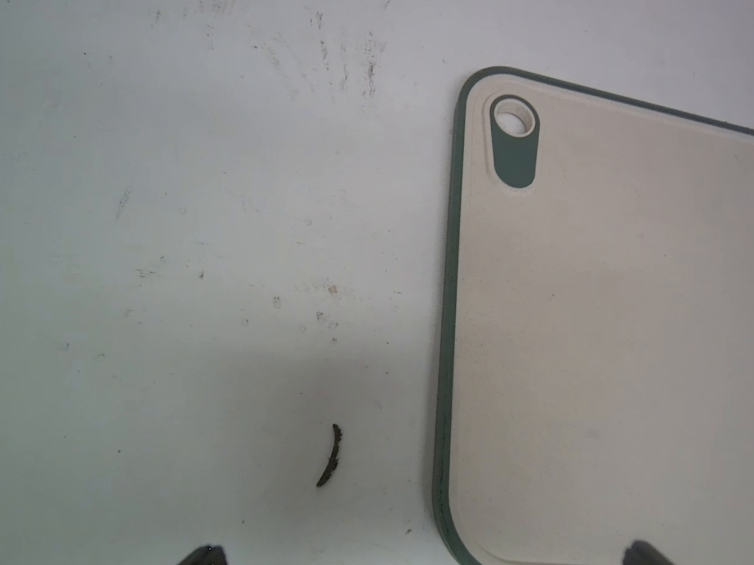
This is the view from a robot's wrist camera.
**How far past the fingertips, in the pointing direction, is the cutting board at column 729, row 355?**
14.2 centimetres

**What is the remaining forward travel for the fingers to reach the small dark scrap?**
7.5 centimetres

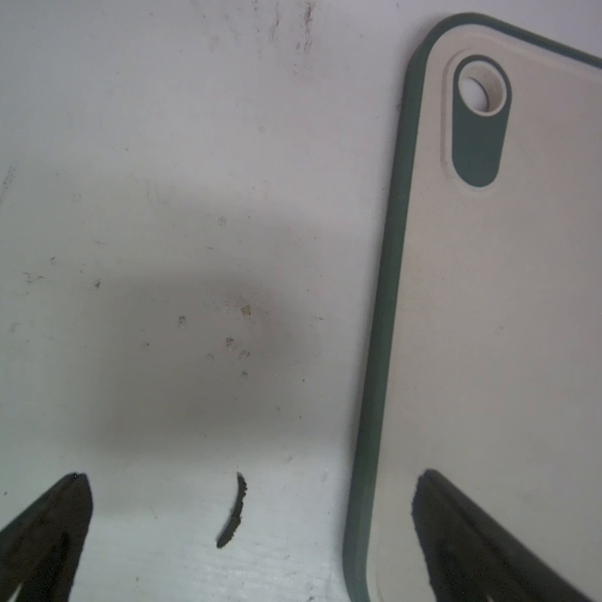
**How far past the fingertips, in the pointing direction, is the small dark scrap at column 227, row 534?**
1.7 centimetres

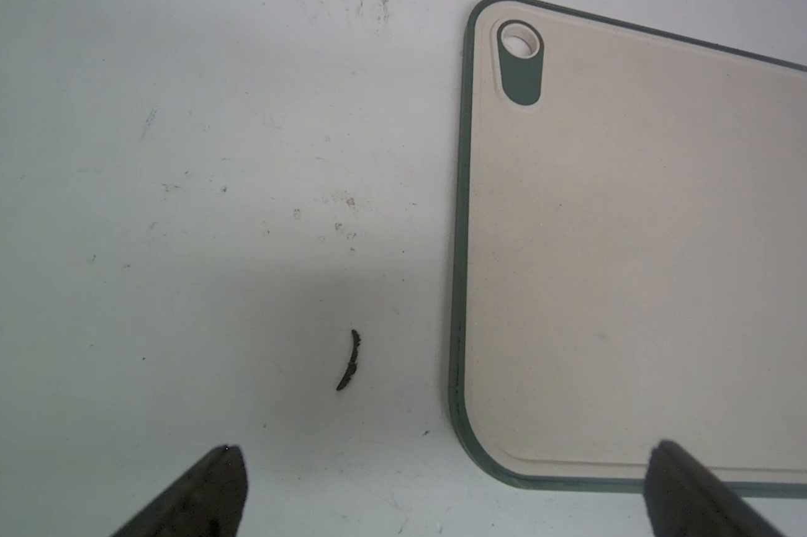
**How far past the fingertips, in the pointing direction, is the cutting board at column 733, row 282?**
14.5 centimetres

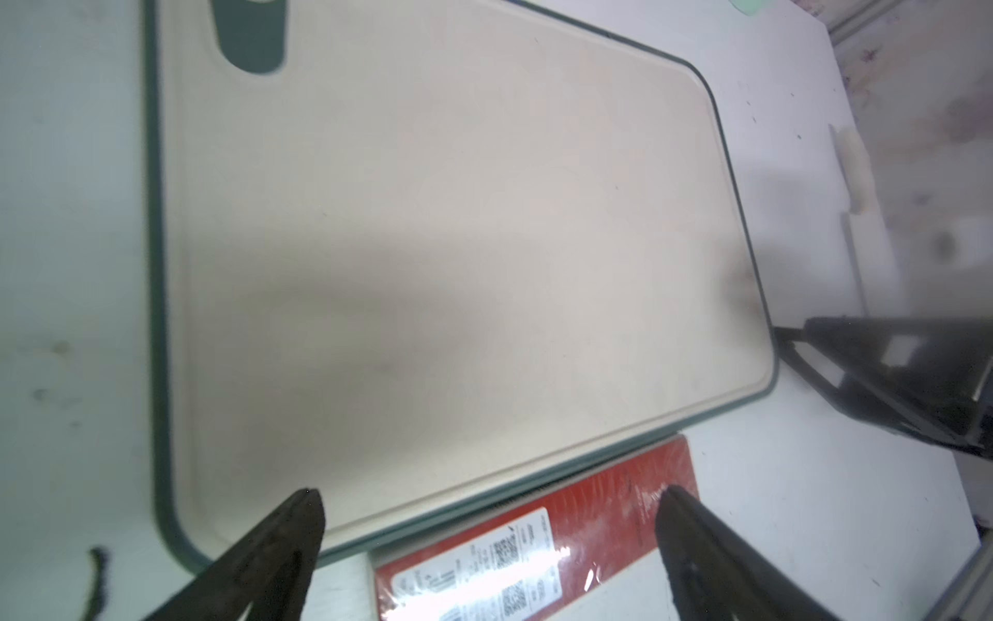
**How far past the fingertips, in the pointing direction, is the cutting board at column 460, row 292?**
10.2 centimetres

